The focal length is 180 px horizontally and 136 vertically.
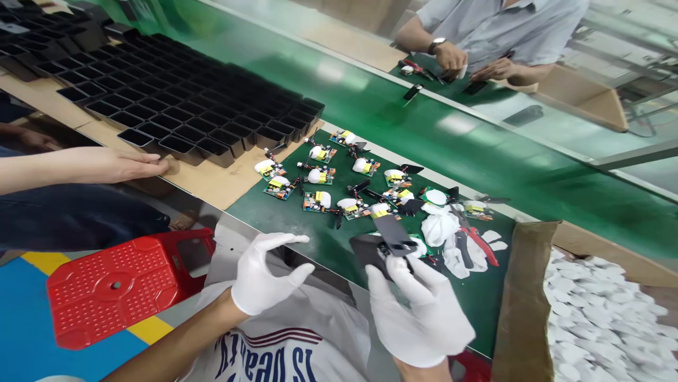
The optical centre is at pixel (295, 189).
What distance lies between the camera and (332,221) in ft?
1.12

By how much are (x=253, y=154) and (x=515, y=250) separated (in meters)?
0.60

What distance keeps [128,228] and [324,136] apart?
666 mm

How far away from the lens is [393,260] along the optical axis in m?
0.18

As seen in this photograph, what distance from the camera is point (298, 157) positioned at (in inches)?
15.55

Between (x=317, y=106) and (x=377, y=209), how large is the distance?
327 mm

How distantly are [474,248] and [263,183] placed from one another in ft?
1.54

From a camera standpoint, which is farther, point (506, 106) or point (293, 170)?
point (506, 106)

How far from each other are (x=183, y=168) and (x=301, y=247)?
11.87 inches

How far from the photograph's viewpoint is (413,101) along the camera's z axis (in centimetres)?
107.7

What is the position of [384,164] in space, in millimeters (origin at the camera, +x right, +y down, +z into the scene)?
(217, -80, 428)

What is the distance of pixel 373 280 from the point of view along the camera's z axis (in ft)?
0.64

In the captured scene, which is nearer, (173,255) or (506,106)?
(173,255)

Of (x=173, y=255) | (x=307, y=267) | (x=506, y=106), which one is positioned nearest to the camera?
(x=307, y=267)

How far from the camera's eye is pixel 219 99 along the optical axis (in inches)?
14.43

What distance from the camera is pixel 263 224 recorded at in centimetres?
31.6

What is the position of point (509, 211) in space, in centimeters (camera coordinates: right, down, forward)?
(52.5, 7.2, 43.0)

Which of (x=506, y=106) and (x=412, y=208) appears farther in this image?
(x=506, y=106)

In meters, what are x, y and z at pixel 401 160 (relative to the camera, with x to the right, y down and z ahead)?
(0.260, -0.091, 0.430)

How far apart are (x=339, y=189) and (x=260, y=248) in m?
0.23

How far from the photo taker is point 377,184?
1.317ft

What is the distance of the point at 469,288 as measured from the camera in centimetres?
31.9

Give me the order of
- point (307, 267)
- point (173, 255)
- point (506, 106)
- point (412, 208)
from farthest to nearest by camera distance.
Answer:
point (506, 106) > point (173, 255) > point (412, 208) > point (307, 267)
